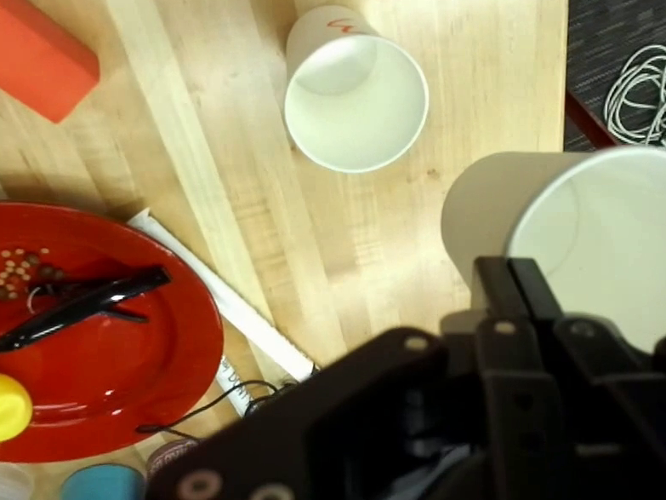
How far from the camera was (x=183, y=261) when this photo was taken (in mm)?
455

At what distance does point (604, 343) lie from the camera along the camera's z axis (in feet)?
0.388

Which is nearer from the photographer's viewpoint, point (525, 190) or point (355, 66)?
point (525, 190)

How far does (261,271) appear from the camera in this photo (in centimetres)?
50.1

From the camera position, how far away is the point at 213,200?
0.454m

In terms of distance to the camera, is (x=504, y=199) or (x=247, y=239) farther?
(x=247, y=239)

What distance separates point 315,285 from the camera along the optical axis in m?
0.519

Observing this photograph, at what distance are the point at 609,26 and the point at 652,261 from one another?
1564 millimetres

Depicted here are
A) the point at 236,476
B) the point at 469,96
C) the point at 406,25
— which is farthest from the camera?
the point at 469,96

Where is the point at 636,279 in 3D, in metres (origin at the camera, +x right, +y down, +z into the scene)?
(0.108, 0.011, 0.213)

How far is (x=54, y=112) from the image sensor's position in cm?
35.7

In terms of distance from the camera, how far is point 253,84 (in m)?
0.407

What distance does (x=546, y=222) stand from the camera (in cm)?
24.1

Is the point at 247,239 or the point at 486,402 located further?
the point at 247,239

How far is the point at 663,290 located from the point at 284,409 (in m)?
0.158

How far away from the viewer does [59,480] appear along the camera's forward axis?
610mm

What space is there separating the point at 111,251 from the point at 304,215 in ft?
0.445

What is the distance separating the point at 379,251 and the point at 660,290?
1.027 ft

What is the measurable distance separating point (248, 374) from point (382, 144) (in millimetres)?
285

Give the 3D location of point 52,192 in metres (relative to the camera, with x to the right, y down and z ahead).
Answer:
(-0.183, -0.038, 0.432)

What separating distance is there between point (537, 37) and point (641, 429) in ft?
1.254

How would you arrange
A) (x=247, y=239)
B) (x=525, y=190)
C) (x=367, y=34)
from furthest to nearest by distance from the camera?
1. (x=247, y=239)
2. (x=367, y=34)
3. (x=525, y=190)

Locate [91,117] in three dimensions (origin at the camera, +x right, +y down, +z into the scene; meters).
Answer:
(-0.149, -0.083, 0.405)
